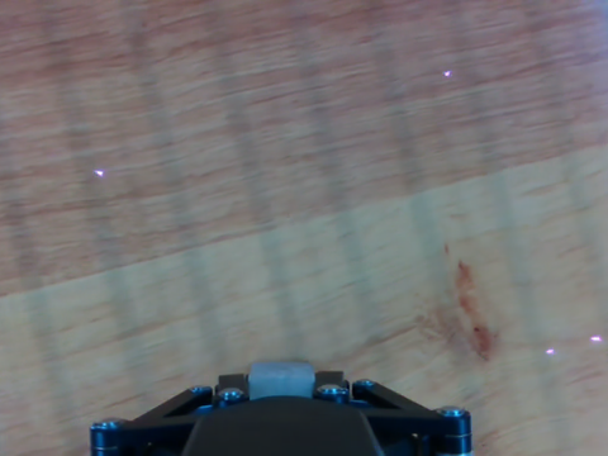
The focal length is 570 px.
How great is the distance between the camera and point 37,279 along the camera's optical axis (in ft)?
0.94

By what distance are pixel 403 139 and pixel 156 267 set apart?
0.14 metres

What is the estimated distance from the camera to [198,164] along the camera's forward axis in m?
0.29

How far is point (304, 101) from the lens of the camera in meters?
0.29

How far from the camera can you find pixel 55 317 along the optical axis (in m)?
0.28

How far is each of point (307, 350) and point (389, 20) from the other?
0.17 meters

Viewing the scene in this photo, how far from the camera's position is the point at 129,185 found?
289 millimetres

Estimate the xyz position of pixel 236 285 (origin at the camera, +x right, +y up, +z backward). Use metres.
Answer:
(-0.035, -0.030, -0.291)

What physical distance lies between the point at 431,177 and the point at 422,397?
11.3cm

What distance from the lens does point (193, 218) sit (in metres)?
0.29

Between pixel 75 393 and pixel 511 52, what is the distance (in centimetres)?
28.2

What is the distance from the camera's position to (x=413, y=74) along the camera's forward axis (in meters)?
0.30

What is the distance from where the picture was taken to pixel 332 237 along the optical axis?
294 millimetres

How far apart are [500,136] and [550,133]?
26 millimetres

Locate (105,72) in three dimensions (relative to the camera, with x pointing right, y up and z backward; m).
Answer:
(-0.101, 0.079, -0.289)

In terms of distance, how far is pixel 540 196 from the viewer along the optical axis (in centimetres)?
30.1

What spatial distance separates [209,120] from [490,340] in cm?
18.3

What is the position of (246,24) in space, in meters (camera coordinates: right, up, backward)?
(-0.030, 0.104, -0.294)
